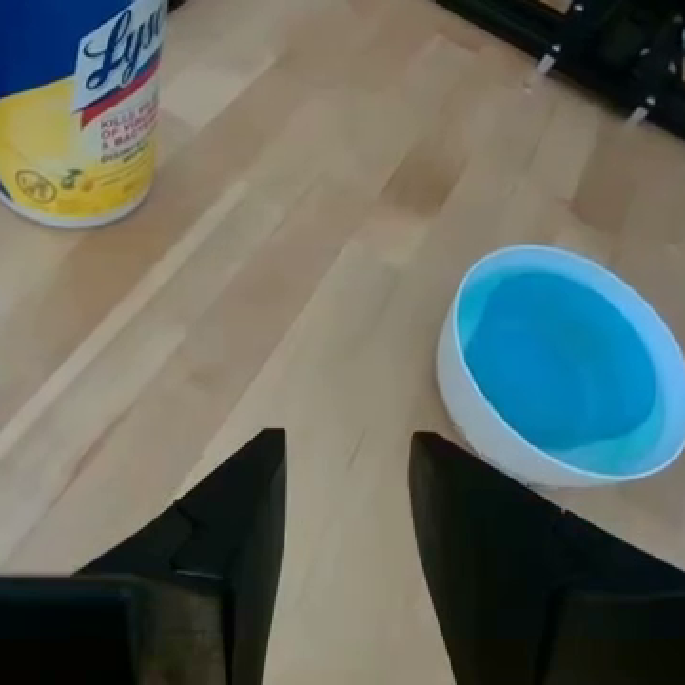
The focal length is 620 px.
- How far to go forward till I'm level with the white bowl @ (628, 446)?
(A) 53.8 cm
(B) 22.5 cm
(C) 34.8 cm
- (B) 22.5 cm
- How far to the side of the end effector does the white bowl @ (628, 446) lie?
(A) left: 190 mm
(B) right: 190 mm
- (B) right: 190 mm
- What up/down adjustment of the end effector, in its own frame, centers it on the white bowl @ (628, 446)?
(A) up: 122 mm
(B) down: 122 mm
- (B) down: 122 mm
